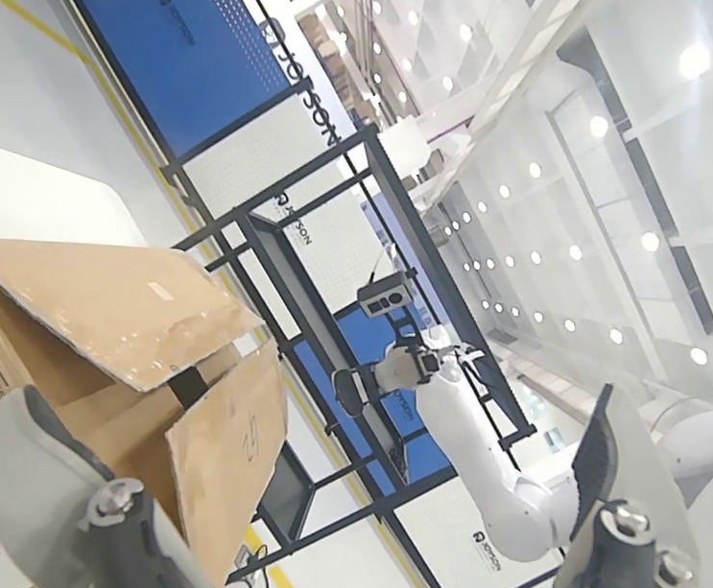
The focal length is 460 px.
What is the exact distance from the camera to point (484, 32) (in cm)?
506.5

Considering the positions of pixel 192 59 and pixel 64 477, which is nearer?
pixel 64 477

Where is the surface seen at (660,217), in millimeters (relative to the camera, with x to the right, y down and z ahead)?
(3196, -824, 4777)

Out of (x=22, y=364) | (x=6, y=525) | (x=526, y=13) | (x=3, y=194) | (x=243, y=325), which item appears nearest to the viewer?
(x=6, y=525)

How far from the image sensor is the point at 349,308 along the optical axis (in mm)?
3299

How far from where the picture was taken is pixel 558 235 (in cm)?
604.6

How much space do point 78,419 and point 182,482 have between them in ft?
0.212

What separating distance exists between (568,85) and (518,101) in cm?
70.8

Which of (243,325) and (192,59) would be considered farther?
(192,59)

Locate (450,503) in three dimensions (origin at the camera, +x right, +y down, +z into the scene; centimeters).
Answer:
(67.8, 150.3, 311.3)

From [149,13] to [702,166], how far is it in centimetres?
476.8

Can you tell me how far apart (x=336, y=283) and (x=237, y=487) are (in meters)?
2.975

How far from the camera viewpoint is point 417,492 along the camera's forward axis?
3.669ft

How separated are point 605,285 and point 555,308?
0.868 m

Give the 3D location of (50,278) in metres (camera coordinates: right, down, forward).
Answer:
(-0.173, -0.009, 0.268)

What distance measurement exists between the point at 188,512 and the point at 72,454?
0.608ft

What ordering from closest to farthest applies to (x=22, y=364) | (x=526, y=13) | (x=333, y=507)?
(x=22, y=364) < (x=333, y=507) < (x=526, y=13)

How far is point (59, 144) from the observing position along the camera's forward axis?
212.9cm

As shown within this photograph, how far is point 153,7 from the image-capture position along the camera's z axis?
316.9cm

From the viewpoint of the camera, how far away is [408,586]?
2953 mm

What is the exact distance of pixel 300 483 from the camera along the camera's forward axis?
1.439 m

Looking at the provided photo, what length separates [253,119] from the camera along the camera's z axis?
3232mm
